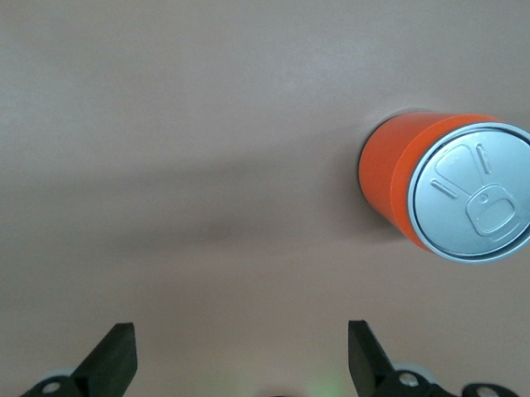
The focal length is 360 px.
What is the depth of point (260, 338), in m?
0.684
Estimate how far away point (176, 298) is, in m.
0.667
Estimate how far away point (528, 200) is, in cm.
40.7
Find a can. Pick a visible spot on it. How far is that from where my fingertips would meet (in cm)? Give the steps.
Where the fingertips would meet: at (242, 326), depth ≈ 16.4 cm
Can: at (464, 184), depth ≈ 40.1 cm
Ahead = object depth − fingertip depth = 40.1 − 16.4 = 23.7 cm
Right of the fingertips ≈ 23.2 cm
Down from the fingertips ≈ -7.2 cm
Distance = √(ahead² + right² + down²) = √(23.7² + 23.2² + (-7.2)²) = 33.9 cm
